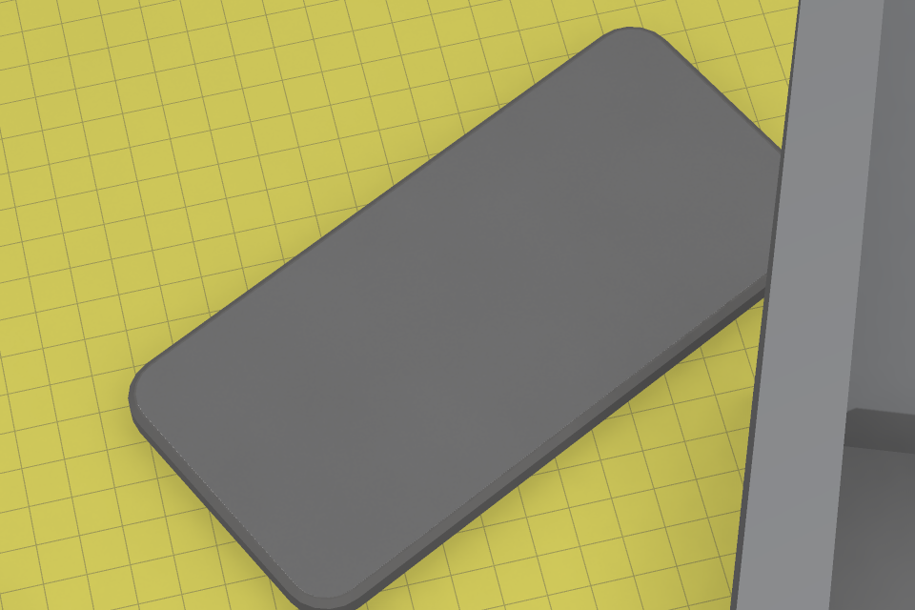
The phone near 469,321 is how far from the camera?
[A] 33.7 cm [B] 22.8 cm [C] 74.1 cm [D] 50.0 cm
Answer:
C
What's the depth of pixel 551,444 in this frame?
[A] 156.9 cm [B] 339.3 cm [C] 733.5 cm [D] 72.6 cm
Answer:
D
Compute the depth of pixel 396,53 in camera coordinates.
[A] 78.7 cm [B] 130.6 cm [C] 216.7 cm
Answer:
A
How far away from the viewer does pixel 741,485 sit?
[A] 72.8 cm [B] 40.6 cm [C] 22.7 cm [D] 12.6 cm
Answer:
A
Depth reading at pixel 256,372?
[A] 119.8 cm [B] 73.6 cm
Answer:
B
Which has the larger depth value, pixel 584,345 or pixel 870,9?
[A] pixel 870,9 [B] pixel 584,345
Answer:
B
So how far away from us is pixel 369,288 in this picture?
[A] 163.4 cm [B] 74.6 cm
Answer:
B
